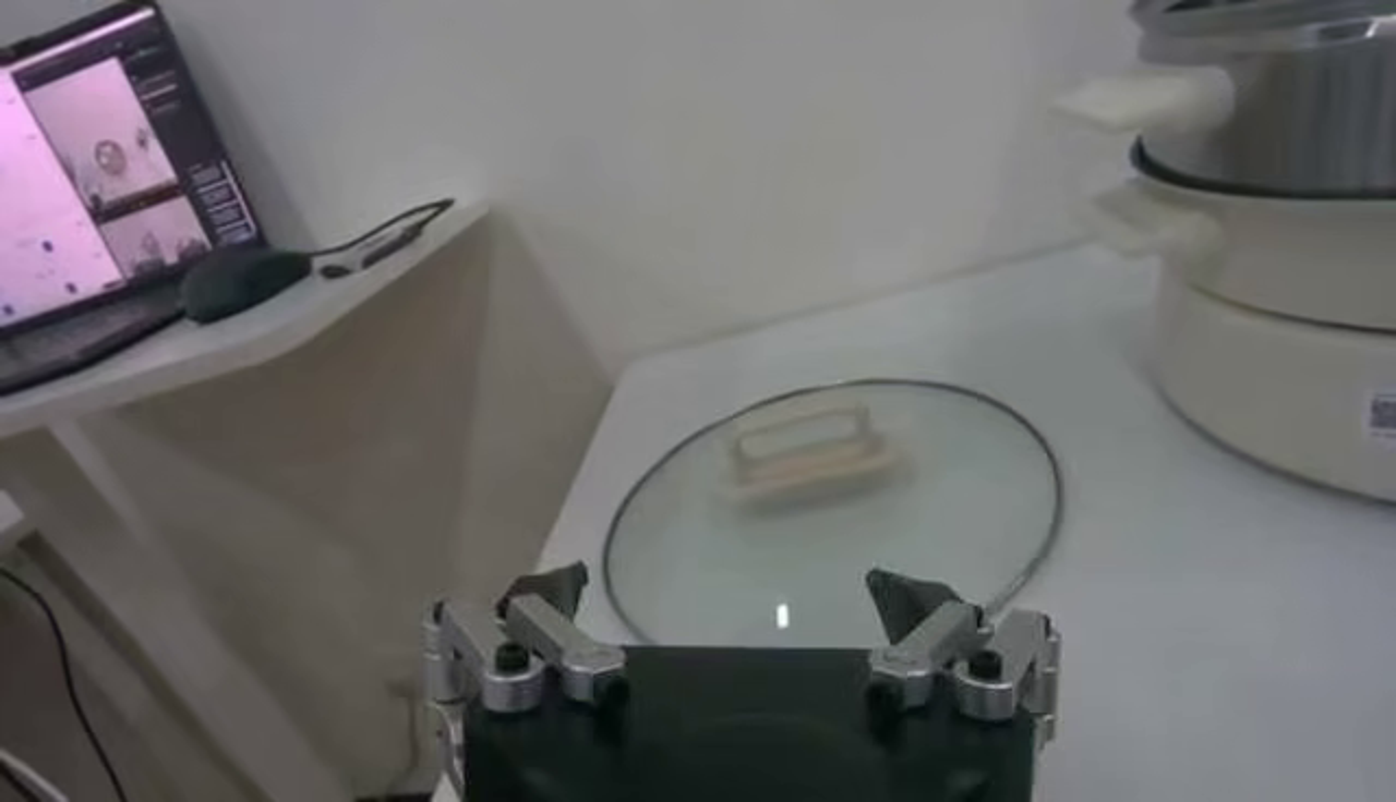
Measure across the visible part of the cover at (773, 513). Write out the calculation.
Physical size ≈ 28.4 cm
Edges: (616, 513), (1061, 513)
Size in pixels = 1061 − 616 = 445 px
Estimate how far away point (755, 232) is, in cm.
69.2
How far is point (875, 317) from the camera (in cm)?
66.5
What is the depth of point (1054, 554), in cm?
36.1
